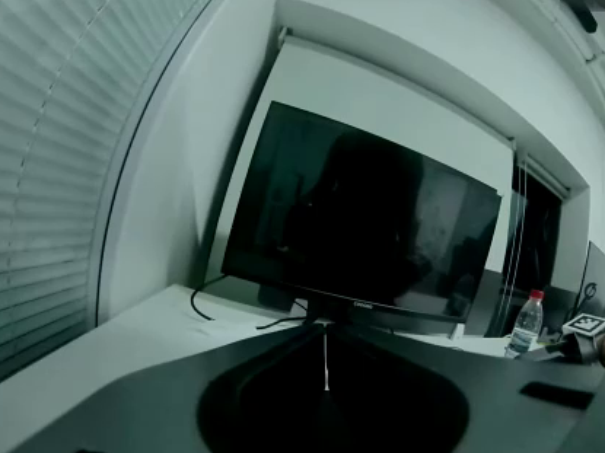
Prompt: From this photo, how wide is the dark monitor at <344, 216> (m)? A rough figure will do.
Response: 0.38

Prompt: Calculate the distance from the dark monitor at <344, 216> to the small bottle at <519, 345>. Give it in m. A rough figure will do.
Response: 0.52

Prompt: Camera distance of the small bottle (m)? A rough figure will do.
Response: 0.37

